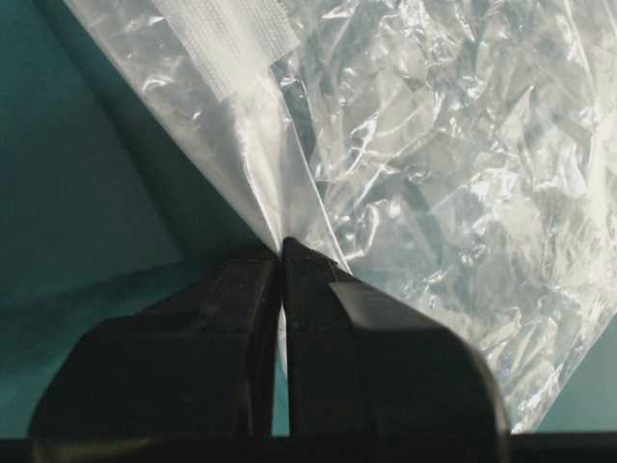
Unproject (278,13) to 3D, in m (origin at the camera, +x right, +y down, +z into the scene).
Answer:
(-0.005, -0.055, 0.159)

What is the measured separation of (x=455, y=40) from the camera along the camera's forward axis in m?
0.186

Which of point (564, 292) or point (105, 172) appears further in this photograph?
point (564, 292)

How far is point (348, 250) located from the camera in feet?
0.560

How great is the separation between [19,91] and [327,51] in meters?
0.085

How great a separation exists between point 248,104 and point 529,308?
11.4 centimetres

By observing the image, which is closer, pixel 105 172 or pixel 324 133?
pixel 105 172

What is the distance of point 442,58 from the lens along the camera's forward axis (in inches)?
7.22

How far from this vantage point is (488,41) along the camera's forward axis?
0.192 metres

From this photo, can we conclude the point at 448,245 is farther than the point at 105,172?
Yes

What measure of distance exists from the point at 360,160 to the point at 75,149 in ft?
0.268

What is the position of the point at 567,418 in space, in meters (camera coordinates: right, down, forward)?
(0.096, 0.068, 0.217)

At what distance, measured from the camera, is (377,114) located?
17.3cm

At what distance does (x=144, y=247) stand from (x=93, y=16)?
5.5cm

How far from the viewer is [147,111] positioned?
0.146 meters

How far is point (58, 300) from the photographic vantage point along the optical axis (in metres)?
0.114

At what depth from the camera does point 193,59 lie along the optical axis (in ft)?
0.490

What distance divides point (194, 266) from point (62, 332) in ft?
0.096

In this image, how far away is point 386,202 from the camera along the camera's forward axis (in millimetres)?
175

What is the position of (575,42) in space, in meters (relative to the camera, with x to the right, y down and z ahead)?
(0.097, -0.065, 0.213)

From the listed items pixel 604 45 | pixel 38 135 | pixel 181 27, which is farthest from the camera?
pixel 604 45

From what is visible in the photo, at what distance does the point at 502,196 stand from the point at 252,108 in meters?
0.088

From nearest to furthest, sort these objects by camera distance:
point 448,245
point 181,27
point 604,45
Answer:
point 181,27 < point 448,245 < point 604,45
